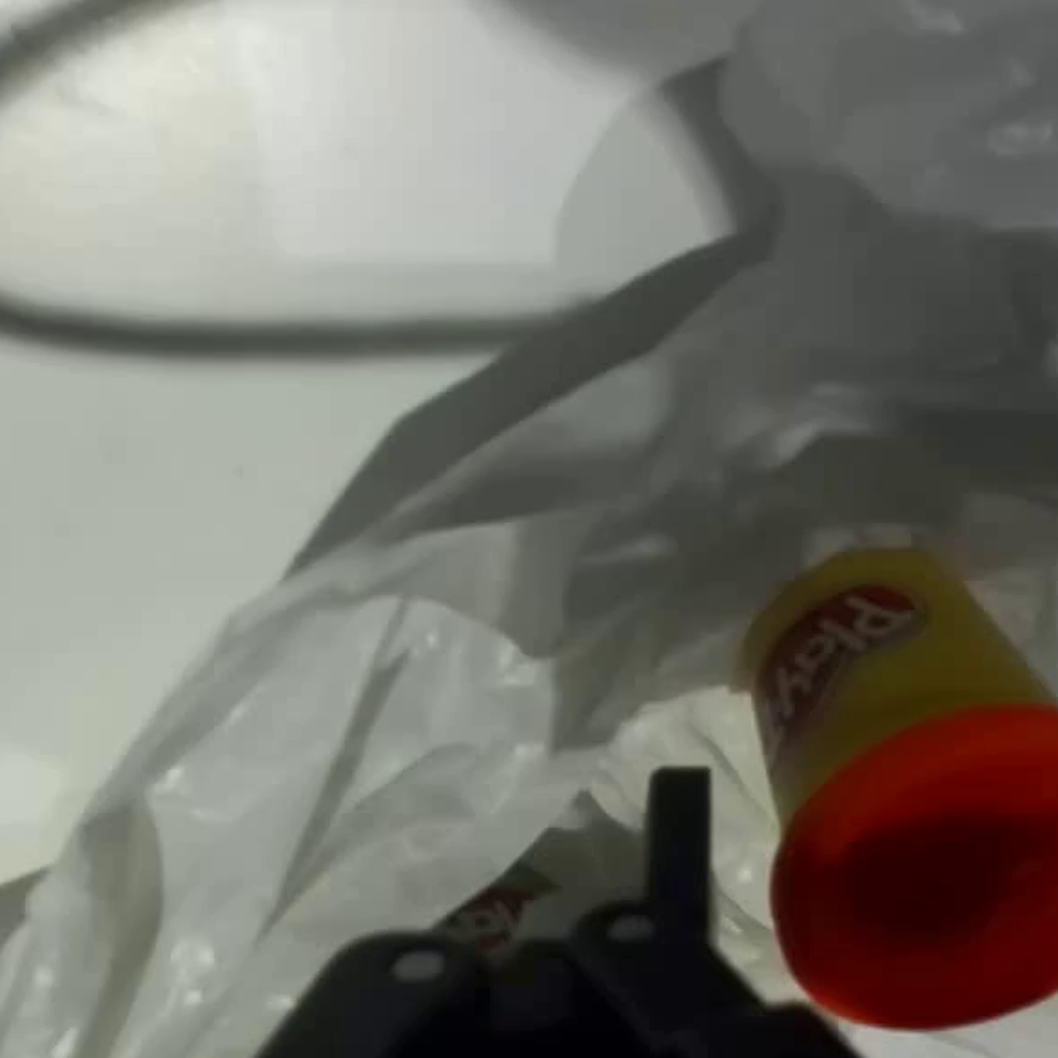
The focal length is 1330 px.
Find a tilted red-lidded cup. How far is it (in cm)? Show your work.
Location: (969, 873)
Endpoints: (931, 555), (991, 1019)
Span in the image = sqrt((991 - 931)^2 + (1019 - 555)^2) = 468 px
True span: about 6.6 cm
Distance = focal length * true span / span in the image = 1330 * 6.6 / 468 = 18.8 cm
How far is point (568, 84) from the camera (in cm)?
16.2
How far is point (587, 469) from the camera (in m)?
0.180
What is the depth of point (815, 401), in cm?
18.2
